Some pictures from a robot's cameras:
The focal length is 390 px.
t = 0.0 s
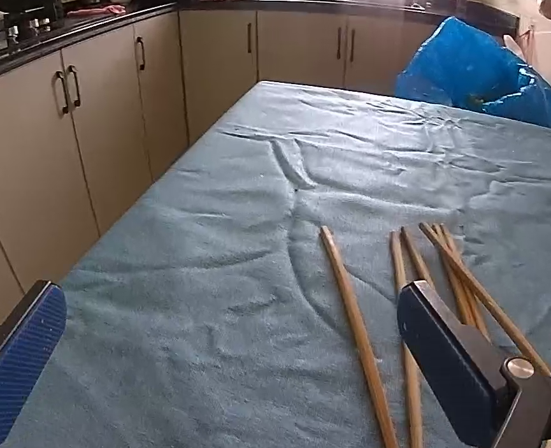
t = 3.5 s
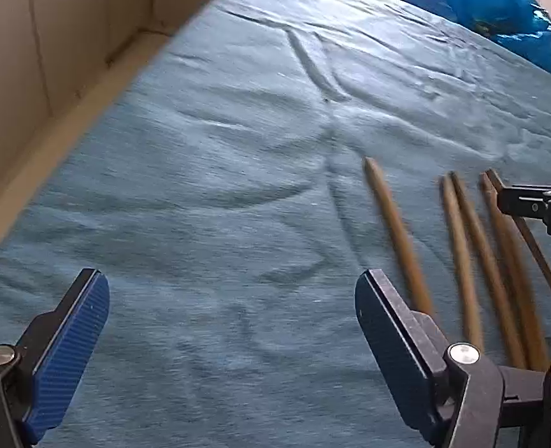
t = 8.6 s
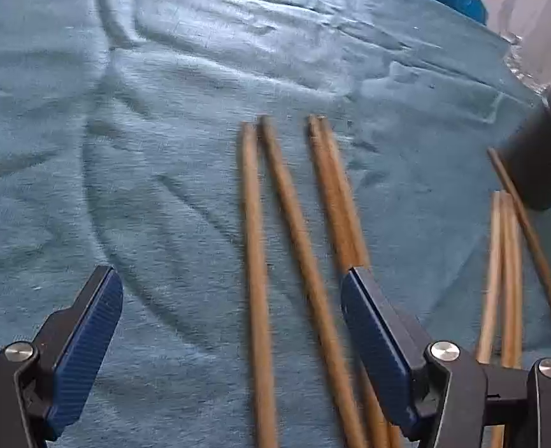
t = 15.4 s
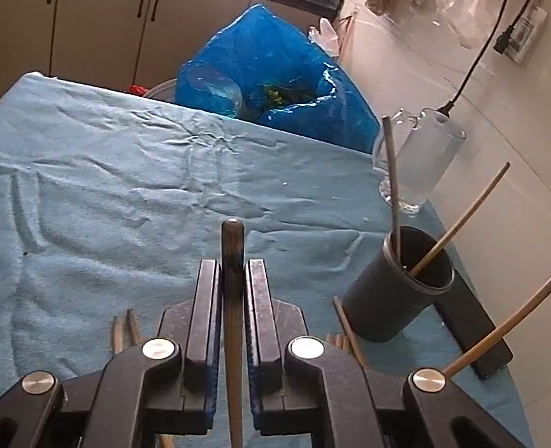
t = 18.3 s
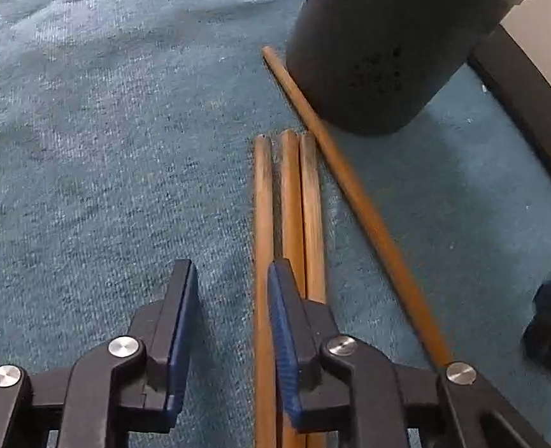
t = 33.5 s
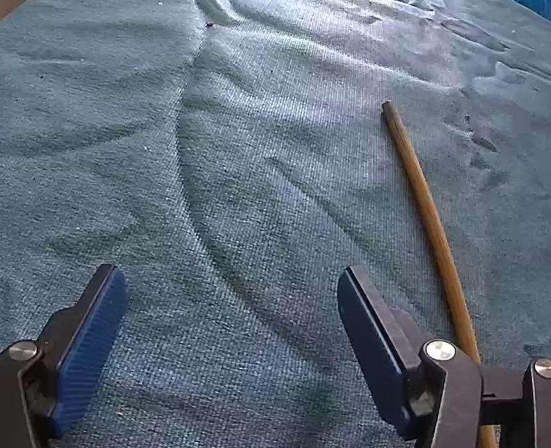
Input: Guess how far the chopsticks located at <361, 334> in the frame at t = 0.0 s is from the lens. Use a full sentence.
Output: Seen from the camera, the chopsticks located at <361, 334> in the frame at t = 0.0 s lies at a depth of 25 cm.
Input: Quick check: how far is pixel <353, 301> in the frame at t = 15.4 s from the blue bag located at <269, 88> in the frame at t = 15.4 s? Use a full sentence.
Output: A string stretched from pixel <353, 301> in the frame at t = 15.4 s to the blue bag located at <269, 88> in the frame at t = 15.4 s would measure 63 cm.
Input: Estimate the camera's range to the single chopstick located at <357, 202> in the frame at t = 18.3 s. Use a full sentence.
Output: The z-distance from the camera to the single chopstick located at <357, 202> in the frame at t = 18.3 s is 16 cm.
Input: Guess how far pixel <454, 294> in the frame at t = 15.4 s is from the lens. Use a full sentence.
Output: Pixel <454, 294> in the frame at t = 15.4 s has a depth from the camera of 49 cm.
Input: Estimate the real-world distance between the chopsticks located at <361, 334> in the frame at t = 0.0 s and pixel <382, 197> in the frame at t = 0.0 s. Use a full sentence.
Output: The Euclidean distance from the chopsticks located at <361, 334> in the frame at t = 0.0 s to pixel <382, 197> in the frame at t = 0.0 s measures 18 cm.
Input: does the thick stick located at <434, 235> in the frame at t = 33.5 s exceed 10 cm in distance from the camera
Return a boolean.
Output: True
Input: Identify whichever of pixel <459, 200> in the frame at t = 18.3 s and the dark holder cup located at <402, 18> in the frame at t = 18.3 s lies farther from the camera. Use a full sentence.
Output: Measured from the camera, the farther of pixel <459, 200> in the frame at t = 18.3 s and the dark holder cup located at <402, 18> in the frame at t = 18.3 s is pixel <459, 200> in the frame at t = 18.3 s.
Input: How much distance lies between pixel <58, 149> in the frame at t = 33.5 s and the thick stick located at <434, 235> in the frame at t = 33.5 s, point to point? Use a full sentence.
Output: Measured point to point, pixel <58, 149> in the frame at t = 33.5 s and the thick stick located at <434, 235> in the frame at t = 33.5 s are 16 cm apart.
